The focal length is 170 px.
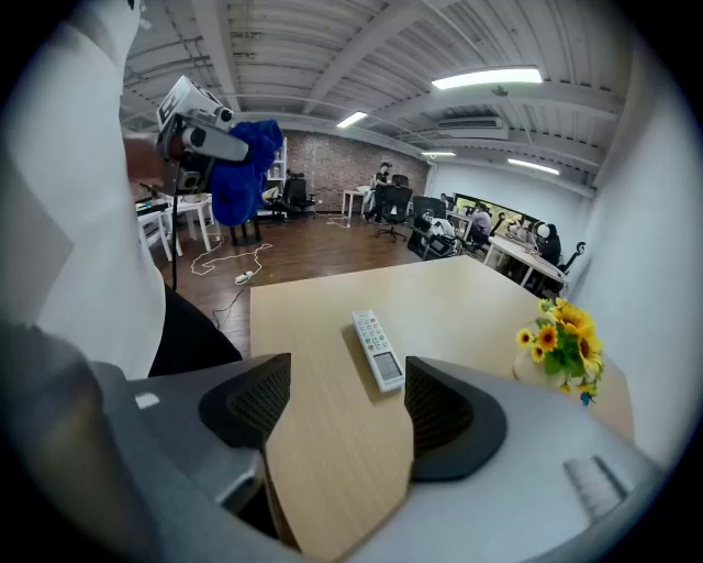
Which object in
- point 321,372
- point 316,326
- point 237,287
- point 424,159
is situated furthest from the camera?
point 424,159

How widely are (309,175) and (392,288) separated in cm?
437.0

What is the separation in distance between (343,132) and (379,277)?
4.629 m

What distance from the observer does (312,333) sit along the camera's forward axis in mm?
291

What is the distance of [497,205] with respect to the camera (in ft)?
11.236

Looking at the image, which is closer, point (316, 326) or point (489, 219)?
point (316, 326)

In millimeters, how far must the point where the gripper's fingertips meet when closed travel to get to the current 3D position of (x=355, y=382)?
153

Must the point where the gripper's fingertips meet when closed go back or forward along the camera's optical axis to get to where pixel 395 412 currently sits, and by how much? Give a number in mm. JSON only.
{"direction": "forward", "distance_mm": 77}

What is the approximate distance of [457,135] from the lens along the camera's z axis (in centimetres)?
266.4

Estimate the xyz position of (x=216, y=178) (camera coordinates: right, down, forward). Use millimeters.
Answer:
(-144, -106, 134)

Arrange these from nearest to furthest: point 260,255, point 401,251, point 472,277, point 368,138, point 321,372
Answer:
point 321,372 → point 472,277 → point 260,255 → point 401,251 → point 368,138

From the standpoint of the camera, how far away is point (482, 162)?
10.142 feet

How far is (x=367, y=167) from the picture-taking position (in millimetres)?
4250

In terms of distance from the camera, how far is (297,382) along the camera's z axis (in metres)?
0.210

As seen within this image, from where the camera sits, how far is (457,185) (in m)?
4.287

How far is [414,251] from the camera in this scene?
5.412 ft

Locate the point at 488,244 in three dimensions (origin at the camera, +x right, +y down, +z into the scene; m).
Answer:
(3.167, -0.744, 3.168)

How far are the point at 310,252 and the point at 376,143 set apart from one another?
382.9cm

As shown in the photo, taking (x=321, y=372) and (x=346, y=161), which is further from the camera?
(x=346, y=161)

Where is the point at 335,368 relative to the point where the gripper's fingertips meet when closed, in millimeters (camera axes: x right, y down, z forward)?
(-17, 89, 130)

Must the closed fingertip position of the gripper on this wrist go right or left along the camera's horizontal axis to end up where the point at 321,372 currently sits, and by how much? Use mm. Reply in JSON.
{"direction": "left", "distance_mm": 38}

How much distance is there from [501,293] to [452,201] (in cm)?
510.4

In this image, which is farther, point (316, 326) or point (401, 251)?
point (401, 251)

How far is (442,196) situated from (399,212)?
246.9cm

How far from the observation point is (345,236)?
293.9 cm

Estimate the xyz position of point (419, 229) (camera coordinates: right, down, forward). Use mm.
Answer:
(680, -477, 1565)

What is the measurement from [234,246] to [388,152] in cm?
478.6
